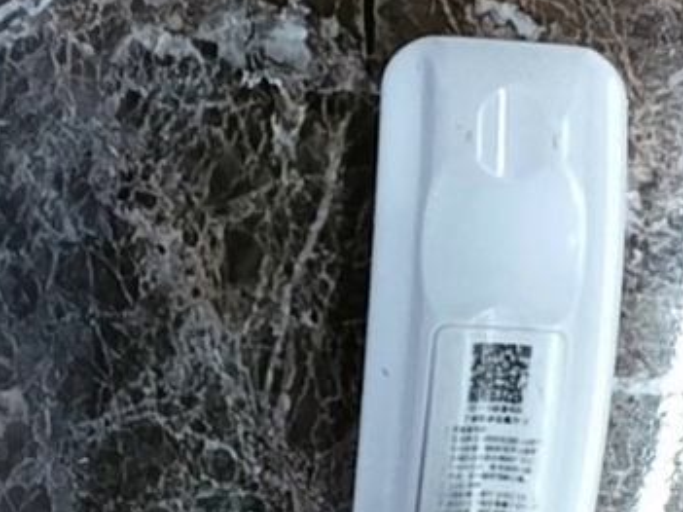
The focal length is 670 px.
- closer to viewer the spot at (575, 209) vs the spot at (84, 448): the spot at (575, 209)
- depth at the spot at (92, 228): 6in
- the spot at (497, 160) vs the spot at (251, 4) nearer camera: the spot at (497, 160)
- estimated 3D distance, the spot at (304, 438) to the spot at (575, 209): 3in
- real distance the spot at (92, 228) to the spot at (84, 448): 2in
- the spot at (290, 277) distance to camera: 6in
